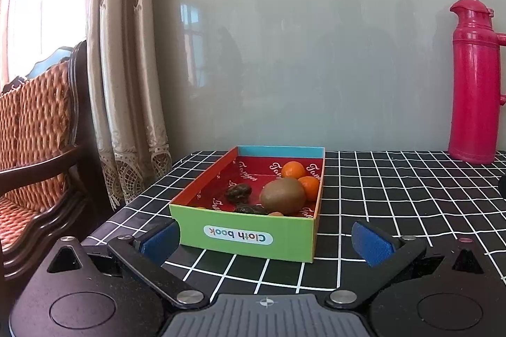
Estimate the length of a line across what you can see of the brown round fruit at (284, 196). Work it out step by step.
True size ≈ 6.3 cm
Edges: (259, 196), (305, 196)
Apparent size = 305 - 259 = 46 px
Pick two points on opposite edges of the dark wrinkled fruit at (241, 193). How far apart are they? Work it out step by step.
True size ≈ 4.1 cm
Edges: (225, 196), (251, 192)
Apparent size = sqrt((251 - 225)^2 + (196 - 192)^2) = 26 px
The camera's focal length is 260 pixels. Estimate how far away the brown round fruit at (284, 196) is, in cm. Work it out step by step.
Distance from the camera = focal length * true size / apparent size = 260 * 6.3 / 46 = 35.6 cm
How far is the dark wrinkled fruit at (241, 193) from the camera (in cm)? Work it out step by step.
Distance from the camera = focal length * true size / apparent size = 260 * 4.1 / 26 = 41.0 cm
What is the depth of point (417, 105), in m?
0.58
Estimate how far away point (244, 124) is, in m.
0.70
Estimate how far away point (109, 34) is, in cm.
53.3
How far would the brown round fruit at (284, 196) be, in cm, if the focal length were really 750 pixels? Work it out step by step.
Distance from the camera = focal length * true size / apparent size = 750 * 6.3 / 46 = 102.7 cm
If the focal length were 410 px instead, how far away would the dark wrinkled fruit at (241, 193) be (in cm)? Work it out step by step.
Distance from the camera = focal length * true size / apparent size = 410 * 4.1 / 26 = 64.7 cm
